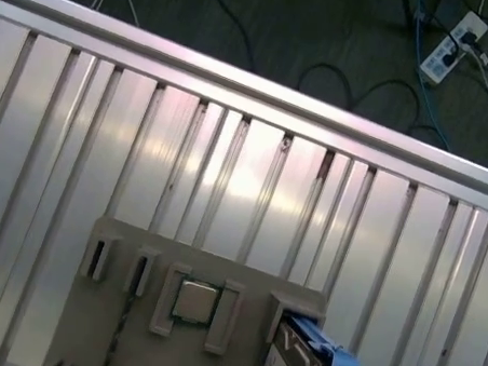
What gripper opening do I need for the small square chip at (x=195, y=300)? 3.1 centimetres
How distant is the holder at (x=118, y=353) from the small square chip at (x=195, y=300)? 8.0 centimetres
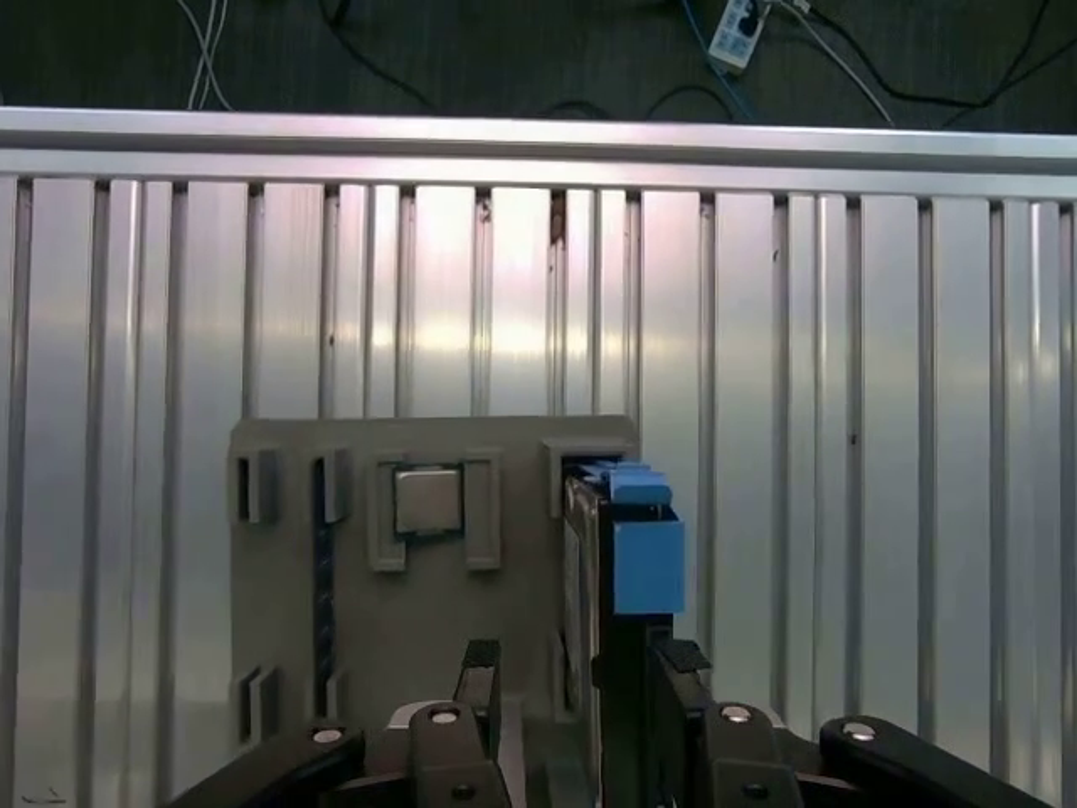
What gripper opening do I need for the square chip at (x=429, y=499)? 3.3 centimetres
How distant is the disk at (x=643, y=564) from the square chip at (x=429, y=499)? 16.3 centimetres
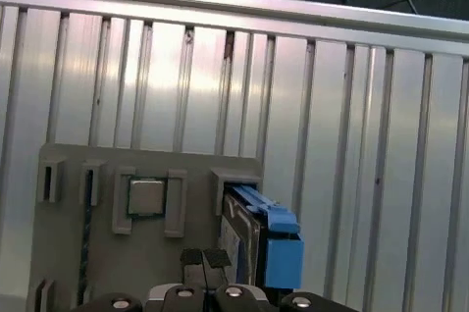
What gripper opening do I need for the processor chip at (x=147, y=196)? 3.2 centimetres
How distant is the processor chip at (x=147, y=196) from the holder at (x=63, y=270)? 10.4 centimetres
